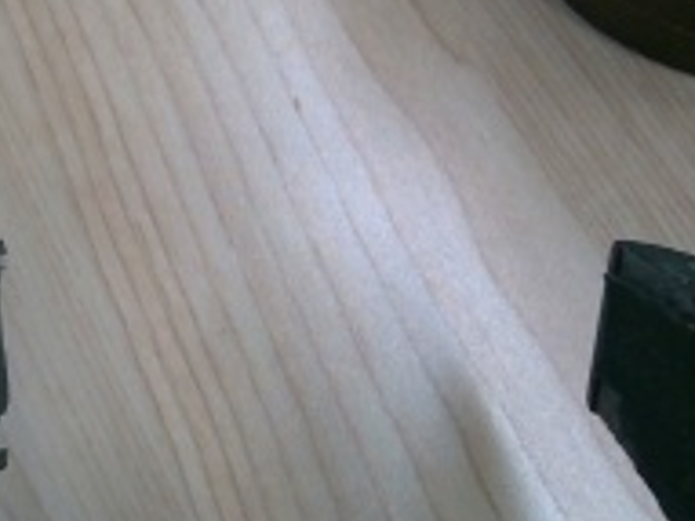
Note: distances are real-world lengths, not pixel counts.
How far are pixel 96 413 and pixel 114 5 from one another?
0.086m

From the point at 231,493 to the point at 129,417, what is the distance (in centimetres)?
2.3

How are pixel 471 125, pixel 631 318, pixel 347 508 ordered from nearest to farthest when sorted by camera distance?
pixel 631 318 → pixel 347 508 → pixel 471 125

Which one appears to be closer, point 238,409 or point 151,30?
point 238,409

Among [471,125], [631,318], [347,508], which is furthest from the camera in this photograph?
[471,125]

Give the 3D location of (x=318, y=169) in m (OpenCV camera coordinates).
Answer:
(-0.006, -0.018, 0.155)

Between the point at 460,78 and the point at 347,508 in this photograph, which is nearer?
the point at 347,508

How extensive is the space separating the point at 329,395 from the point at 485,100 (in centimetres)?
6.6

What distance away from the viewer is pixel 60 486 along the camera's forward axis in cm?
13.4

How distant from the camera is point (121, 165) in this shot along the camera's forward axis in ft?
0.500

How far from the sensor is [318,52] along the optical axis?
0.163 meters

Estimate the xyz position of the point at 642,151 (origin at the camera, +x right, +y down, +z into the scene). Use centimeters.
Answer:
(5.5, -2.1, 16.0)

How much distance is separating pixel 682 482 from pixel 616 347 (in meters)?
0.016

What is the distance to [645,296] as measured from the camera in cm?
8.8

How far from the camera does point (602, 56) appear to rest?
0.166 metres

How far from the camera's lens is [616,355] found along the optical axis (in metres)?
0.095

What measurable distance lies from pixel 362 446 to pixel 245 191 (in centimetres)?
5.2

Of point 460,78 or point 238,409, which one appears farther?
point 460,78

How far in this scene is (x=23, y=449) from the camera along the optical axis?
0.135 meters

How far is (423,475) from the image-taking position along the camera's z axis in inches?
5.46

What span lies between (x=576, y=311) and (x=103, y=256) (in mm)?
88

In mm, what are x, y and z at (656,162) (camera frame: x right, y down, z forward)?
(58, -19, 159)

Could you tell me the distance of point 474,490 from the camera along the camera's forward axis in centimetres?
13.8
